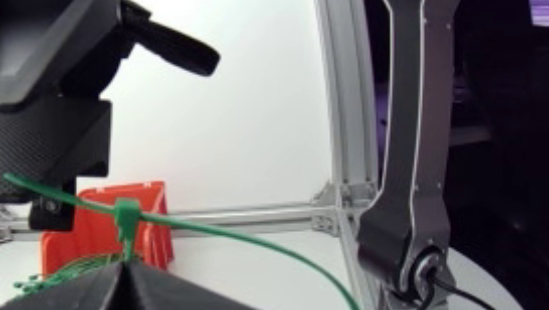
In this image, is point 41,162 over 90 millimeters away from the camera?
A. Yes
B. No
A

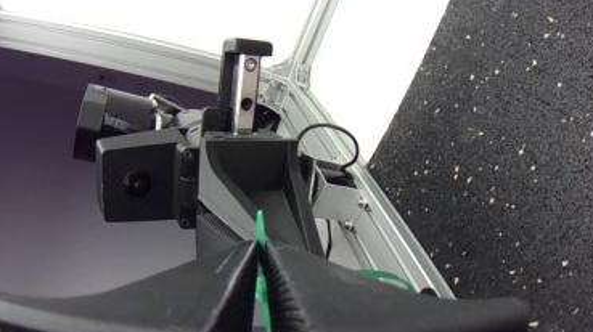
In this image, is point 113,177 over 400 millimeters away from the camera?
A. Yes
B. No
B

